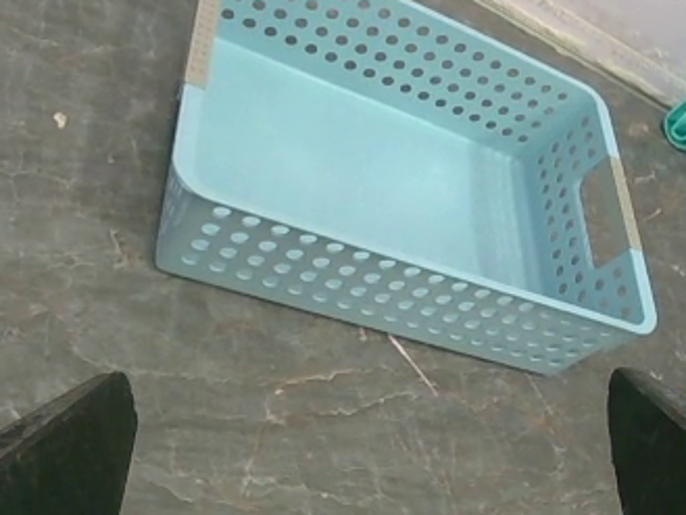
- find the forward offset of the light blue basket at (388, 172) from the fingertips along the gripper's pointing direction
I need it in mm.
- It's 334 mm.
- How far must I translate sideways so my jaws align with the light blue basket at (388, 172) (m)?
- Something like 0.011 m right.
